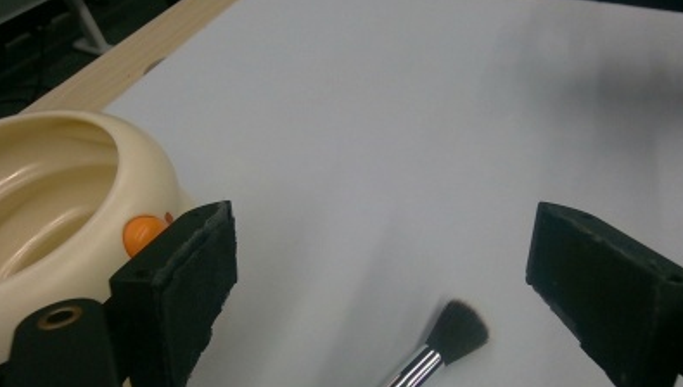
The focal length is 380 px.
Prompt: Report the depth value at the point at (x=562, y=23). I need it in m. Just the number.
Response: 0.381

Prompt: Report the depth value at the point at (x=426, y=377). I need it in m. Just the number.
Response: 0.173

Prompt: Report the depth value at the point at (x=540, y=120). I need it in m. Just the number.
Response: 0.295

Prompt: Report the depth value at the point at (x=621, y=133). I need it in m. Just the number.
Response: 0.283

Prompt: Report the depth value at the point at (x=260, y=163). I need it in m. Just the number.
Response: 0.270

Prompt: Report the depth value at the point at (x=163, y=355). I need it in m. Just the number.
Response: 0.065

